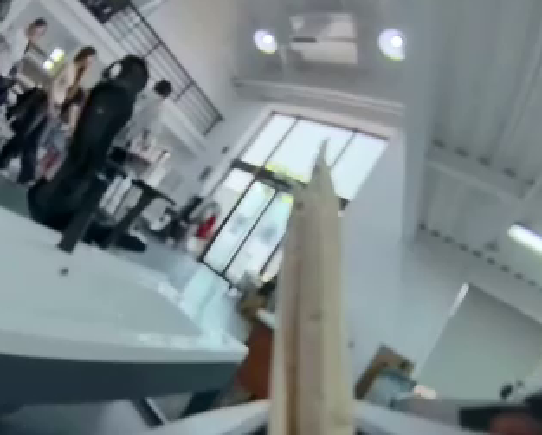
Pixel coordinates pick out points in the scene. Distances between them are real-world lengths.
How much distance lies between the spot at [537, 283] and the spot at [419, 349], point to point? 1.91 meters
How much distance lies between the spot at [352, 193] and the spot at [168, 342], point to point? 4.46 meters
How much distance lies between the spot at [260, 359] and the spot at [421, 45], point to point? 2.05 meters
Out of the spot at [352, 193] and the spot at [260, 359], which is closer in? the spot at [260, 359]
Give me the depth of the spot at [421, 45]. 1.36 meters
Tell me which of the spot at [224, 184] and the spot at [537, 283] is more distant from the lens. the spot at [224, 184]
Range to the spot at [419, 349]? 2.85 meters
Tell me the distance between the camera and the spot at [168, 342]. 0.39 meters
